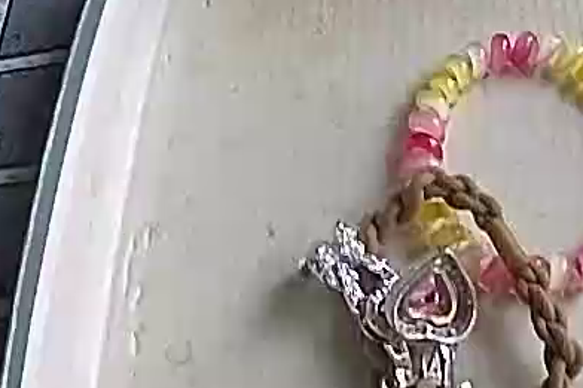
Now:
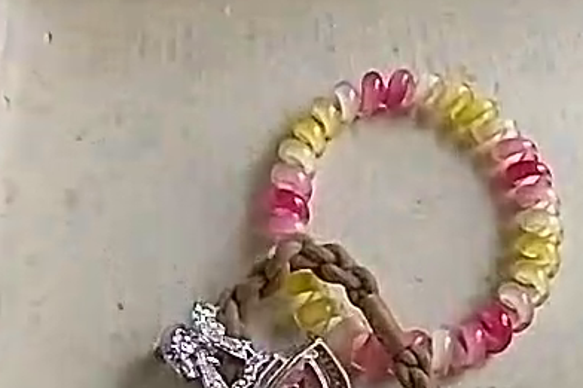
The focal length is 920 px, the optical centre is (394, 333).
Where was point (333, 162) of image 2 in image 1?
[465, 112]
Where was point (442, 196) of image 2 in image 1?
[563, 144]
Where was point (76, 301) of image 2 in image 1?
[230, 227]
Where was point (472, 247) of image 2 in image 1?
out of view
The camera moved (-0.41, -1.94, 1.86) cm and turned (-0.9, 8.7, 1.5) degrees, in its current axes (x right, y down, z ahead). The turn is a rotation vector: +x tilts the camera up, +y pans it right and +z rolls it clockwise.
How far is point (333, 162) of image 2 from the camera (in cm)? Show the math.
Match in image 1: (465, 112)
Lens distortion: small
Without the rotation = (465, 112) rotated by (0.9, -8.7, -1.5) degrees = (319, 97)
Shift in y = 97 - 162 = -65 px
Pixels from centre = 97 - 333 = -236 px
Depth = (focal length * move down - pixels from centre * move ahead) / shift = (920 * (-1.94) - (-236) * 1.86) / (-65) = (-1784.8 - (-438.96)) / (-65) = -1345.84 / (-65) = 20.7 cm
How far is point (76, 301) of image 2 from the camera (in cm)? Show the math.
Match in image 1: (230, 227)
Lens distortion: too large to triangulate
Depth by eye ~ 18.1 cm
